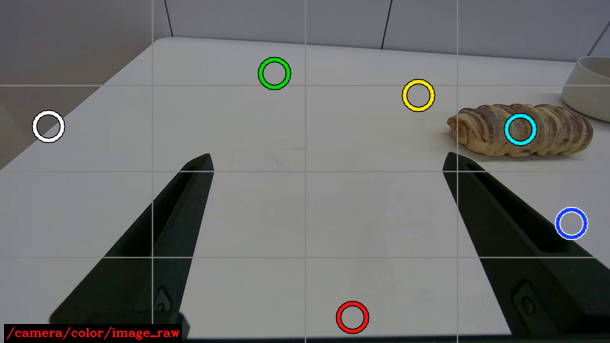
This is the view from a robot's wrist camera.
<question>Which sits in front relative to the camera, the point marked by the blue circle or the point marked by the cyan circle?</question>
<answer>the point marked by the blue circle</answer>
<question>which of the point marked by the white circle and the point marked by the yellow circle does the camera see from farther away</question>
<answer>the point marked by the white circle</answer>
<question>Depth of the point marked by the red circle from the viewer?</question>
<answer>0.198 m</answer>
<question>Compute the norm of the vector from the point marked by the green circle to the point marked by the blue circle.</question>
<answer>0.410 m</answer>
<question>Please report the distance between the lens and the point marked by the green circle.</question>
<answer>0.482 m</answer>
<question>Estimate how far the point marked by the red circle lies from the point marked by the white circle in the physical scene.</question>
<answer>0.859 m</answer>
